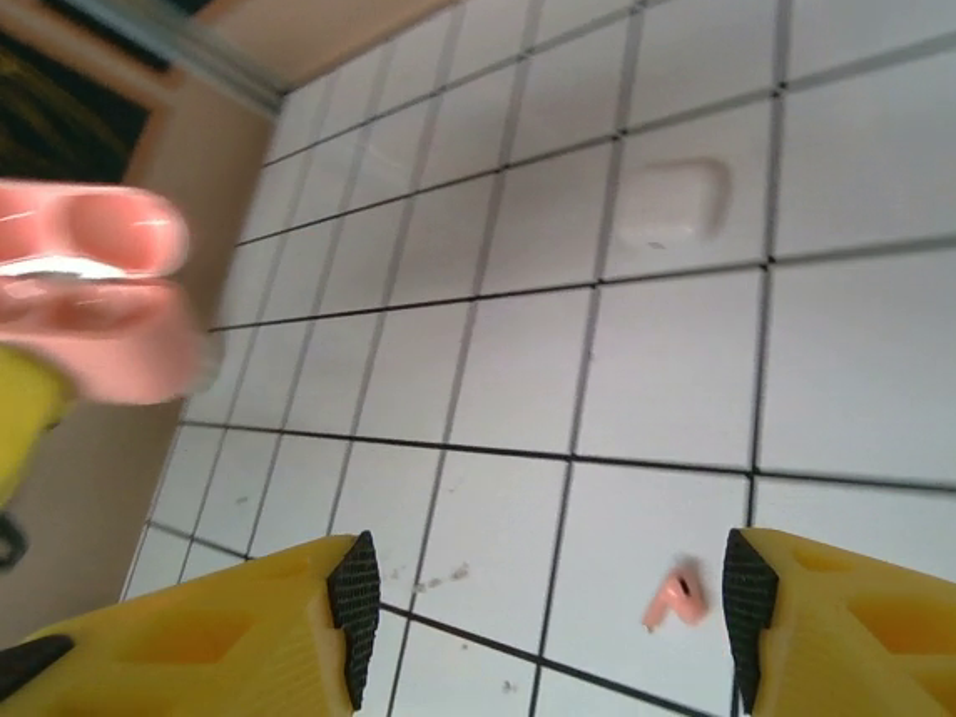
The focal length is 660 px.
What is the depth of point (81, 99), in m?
0.697
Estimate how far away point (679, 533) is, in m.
0.300
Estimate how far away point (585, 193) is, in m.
0.413
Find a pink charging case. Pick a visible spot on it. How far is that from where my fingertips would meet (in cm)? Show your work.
Where the fingertips would meet: pixel (549, 566), depth ≈ 9.3 cm
Pink charging case: pixel (84, 248), depth ≈ 15.6 cm
Forward = object depth - fingertip depth = 15.6 - 9.3 = 6.3 cm
Right of the fingertips ≈ -10.9 cm
Down from the fingertips ≈ -5.2 cm
Distance = sqrt(forward^2 + right^2 + down^2) = sqrt(6.3^2 + (-10.9)^2 + (-5.2)^2) = 13.6 cm
